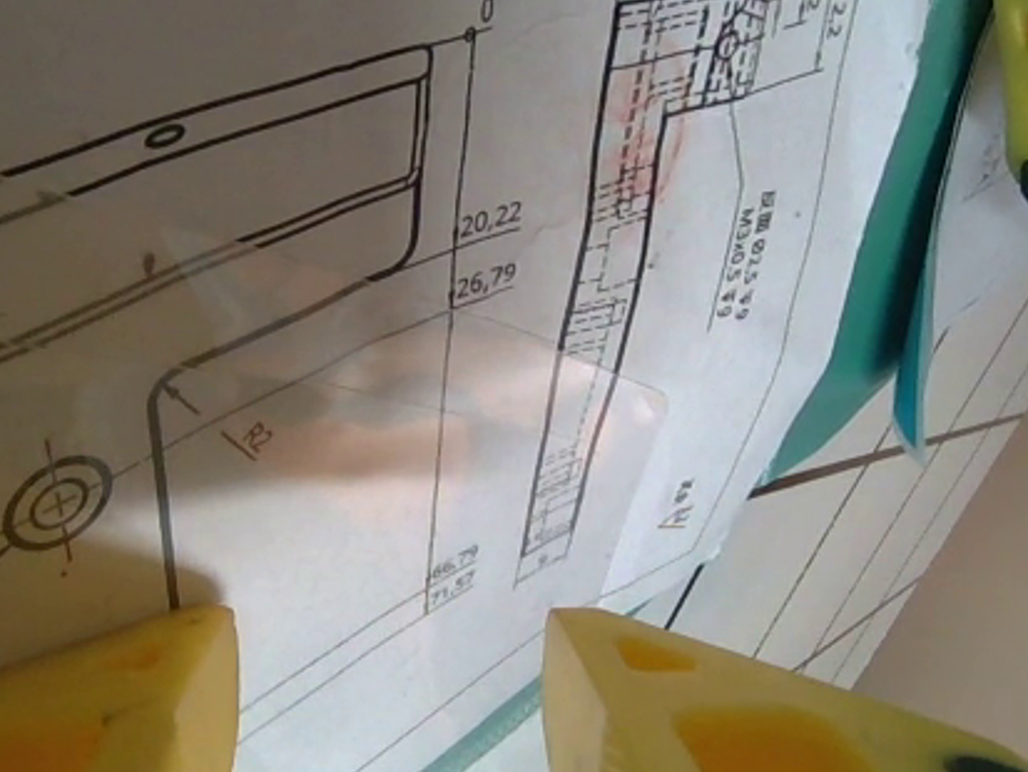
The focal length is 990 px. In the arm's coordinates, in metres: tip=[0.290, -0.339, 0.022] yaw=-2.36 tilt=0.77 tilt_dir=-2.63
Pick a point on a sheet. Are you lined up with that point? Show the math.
Sheet: at (202, 65)
Where the gripper would land, going straight down: (311, 583)
Error right in the image ≈ -0.006 m
Error up in the image ≈ 0.058 m
Image right, in the arm's axes = (cos(yaw), sin(yaw)) = (cos(-2.36), sin(-2.36)) = (-0.710, -0.704)
Image up, in the arm's axes = (-sin(yaw), cos(yaw)) = (0.704, -0.710)
Move = error right · image right + error up · image up = -0.006 · (-0.710, -0.704) + 0.058 · (0.704, -0.710) = (0.045, -0.037) m
Target = tip + move = (0.290, -0.339) + (0.045, -0.037) = (0.335, -0.376) m
Distance to move = √(0.045² + (-0.037)²) = 0.058 m
Lined up (within 0.02 m)? 0.058 ≥ 0.02, so no
